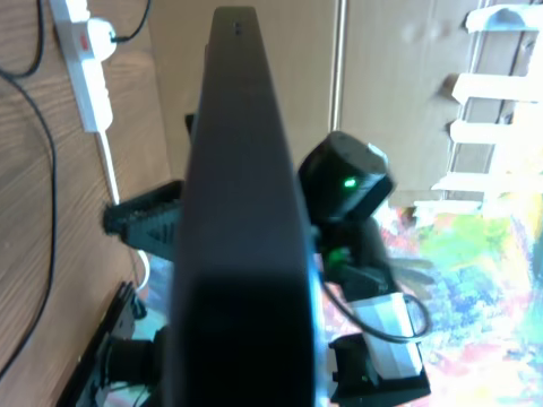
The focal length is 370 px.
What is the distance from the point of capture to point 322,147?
1.011ft

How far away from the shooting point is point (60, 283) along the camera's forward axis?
45.8 cm

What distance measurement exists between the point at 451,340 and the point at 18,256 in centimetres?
124.9

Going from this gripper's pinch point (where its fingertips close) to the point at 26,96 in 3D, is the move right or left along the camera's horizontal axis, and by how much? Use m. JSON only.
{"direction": "left", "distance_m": 0.268}

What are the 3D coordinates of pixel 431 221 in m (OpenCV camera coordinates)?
(0.434, 0.048, 1.043)

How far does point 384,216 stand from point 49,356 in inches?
33.60

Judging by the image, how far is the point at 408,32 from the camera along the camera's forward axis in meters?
0.83

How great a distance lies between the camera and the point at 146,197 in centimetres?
29.5

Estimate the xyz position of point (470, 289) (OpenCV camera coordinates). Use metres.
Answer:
(0.588, 0.258, 1.145)

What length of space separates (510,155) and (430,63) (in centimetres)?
32.3

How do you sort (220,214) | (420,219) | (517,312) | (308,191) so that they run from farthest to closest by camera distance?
(517,312), (420,219), (308,191), (220,214)

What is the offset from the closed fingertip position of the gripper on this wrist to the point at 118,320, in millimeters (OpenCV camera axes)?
(-240, 156, 482)

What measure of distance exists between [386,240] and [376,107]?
0.38 metres

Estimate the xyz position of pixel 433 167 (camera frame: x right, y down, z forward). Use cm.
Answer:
(41.0, -9.1, 97.2)

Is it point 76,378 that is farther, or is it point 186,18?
point 186,18

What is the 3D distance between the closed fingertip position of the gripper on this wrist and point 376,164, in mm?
254

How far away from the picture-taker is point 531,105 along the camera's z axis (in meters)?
0.91

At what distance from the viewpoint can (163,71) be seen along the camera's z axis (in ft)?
2.86

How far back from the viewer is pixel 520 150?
3.138 ft

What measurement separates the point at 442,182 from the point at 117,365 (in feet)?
2.85

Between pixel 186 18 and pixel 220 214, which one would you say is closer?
pixel 220 214

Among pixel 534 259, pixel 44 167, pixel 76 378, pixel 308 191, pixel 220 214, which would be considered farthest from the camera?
pixel 534 259

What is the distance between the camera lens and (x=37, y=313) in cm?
40.9

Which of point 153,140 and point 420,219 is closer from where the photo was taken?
point 153,140

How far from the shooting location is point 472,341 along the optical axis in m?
1.22

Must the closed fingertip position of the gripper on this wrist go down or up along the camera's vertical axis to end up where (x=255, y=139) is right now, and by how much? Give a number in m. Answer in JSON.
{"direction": "up", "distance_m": 0.046}

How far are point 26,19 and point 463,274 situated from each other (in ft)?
3.89
